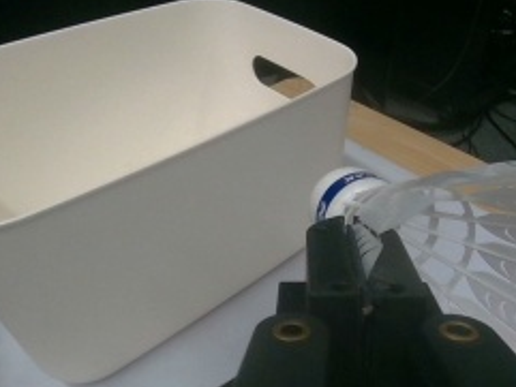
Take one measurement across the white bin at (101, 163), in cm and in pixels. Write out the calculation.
Actual size ≈ 22.3 cm
Opposite edges: (64, 30), (232, 293)
Size in pixels = √((232 - 64)² + (293 - 30)²) = 312 px
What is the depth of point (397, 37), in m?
1.44
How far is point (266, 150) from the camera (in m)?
0.27
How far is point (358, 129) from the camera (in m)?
0.55
